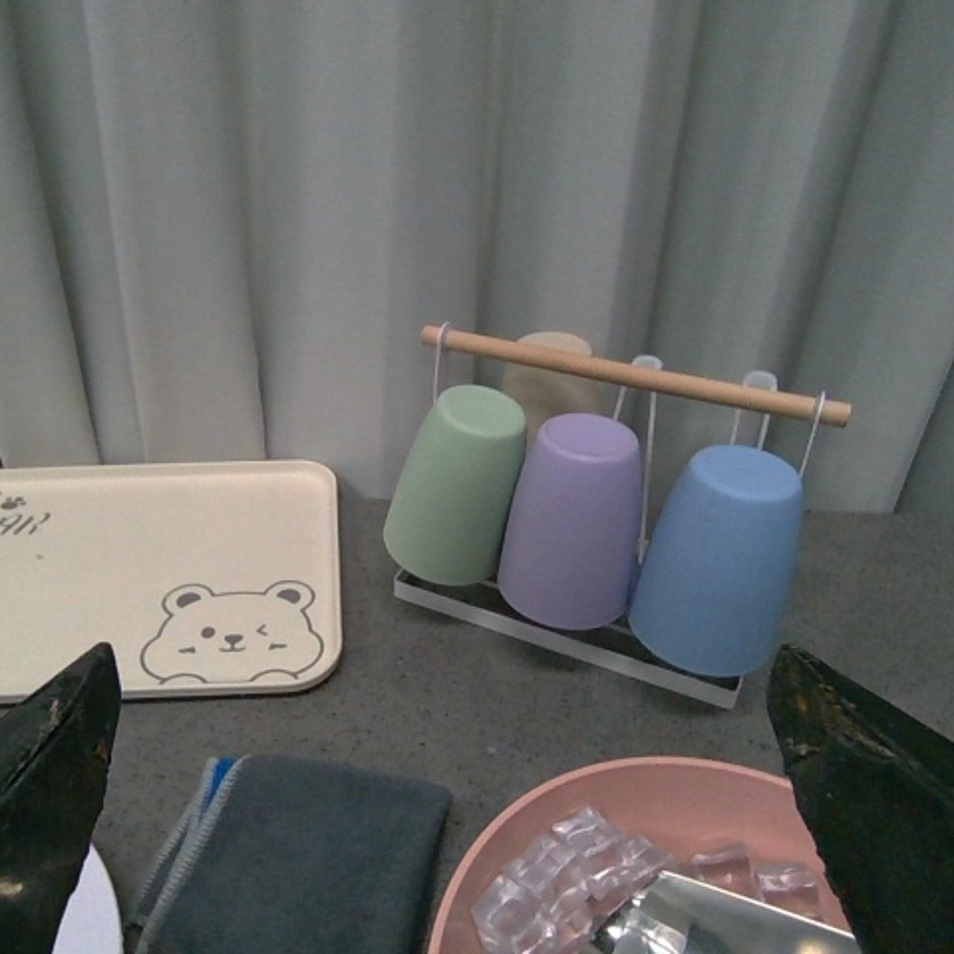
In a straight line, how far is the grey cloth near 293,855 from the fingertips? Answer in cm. ~30.7cm
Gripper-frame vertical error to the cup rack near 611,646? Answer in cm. down 25.7cm
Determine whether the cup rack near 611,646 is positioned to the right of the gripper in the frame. yes
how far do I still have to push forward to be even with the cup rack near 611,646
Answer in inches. ~11.5in
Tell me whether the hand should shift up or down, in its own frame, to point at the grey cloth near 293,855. down
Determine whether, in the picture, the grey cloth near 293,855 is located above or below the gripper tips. below
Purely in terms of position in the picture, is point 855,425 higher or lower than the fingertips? higher
